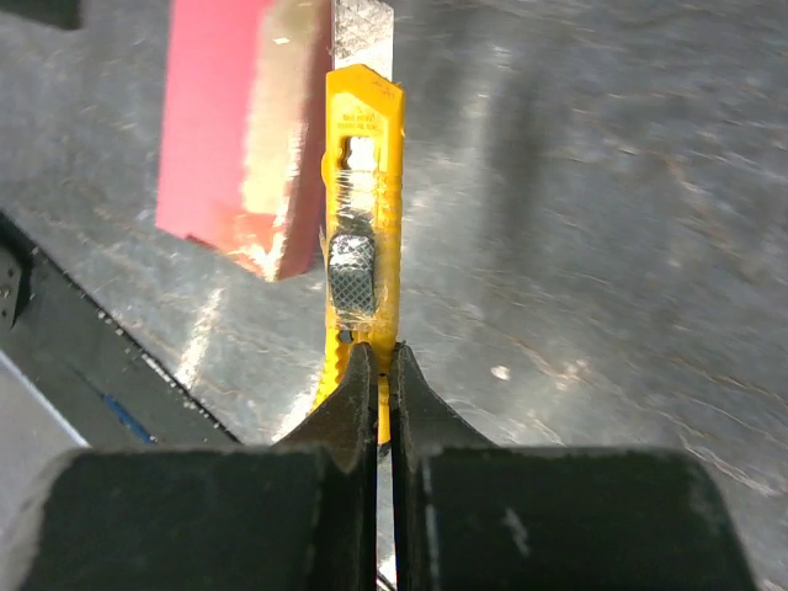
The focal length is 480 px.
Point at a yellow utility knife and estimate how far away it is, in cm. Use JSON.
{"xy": [365, 105], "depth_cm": 12.5}
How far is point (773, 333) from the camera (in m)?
0.163
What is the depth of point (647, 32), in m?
0.158
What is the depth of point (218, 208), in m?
0.223
